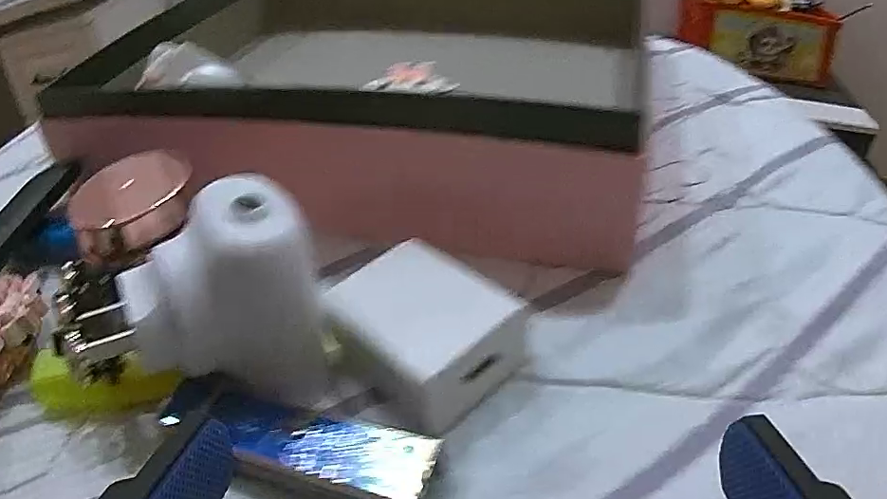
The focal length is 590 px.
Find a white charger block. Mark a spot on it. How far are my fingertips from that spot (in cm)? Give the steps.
Where the fingertips would meet: at (476, 415), depth ≈ 12.9 cm
White charger block: at (422, 325), depth ≈ 15.1 cm
Ahead = object depth − fingertip depth = 15.1 − 12.9 = 2.2 cm
Right of the fingertips ≈ -1.4 cm
Down from the fingertips ≈ -1.8 cm
Distance = √(ahead² + right² + down²) = √(2.2² + (-1.4)² + (-1.8)²) = 3.2 cm
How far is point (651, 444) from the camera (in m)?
0.139
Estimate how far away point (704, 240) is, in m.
0.201
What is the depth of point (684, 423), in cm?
14.3
